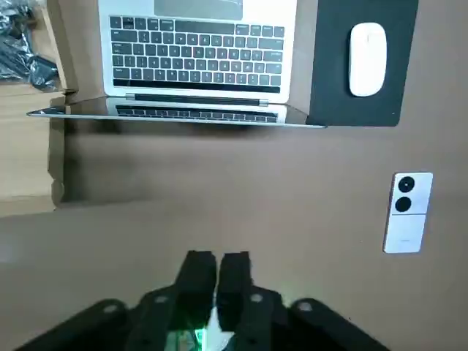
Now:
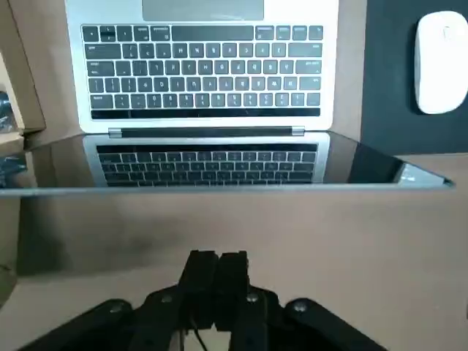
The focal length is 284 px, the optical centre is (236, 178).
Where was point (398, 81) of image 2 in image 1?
[338, 71]
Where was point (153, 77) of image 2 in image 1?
[160, 57]
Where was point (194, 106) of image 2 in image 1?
[189, 80]
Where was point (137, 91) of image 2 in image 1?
[147, 67]
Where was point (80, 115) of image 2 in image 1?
[104, 82]
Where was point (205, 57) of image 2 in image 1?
[198, 45]
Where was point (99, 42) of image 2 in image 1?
[122, 28]
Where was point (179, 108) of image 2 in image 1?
[178, 81]
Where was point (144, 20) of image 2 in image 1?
[155, 14]
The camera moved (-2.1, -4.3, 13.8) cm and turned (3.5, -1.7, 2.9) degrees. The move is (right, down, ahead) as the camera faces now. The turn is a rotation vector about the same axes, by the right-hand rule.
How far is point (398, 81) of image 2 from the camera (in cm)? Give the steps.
Same point in image 1: (338, 71)
Lens distortion: small
Corrected for the turn = (338, 71) rotated by (-3.5, 1.7, -2.9) degrees = (340, 84)
Disparity in x = 340 - 398 = -58 px
Pixels from centre = 340 - 236 = 104 px
Depth = (focal length · move right - pixels from centre · move ahead) / disparity = (284 · (-2.1) - 104 · 13.8) / (-58) = (-596.4 - 1435.2) / (-58) = -2031.6 / (-58) = 35.0 cm
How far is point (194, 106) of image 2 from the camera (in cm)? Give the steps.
Same point in image 1: (189, 80)
Lens distortion: small
Corrected for the turn = (189, 80) rotated by (-3.5, 1.7, -2.9) degrees = (194, 102)
Disparity in y = 102 - 106 = -4 px, too small to triangulate
Depth by eye ≈ 33.9 cm
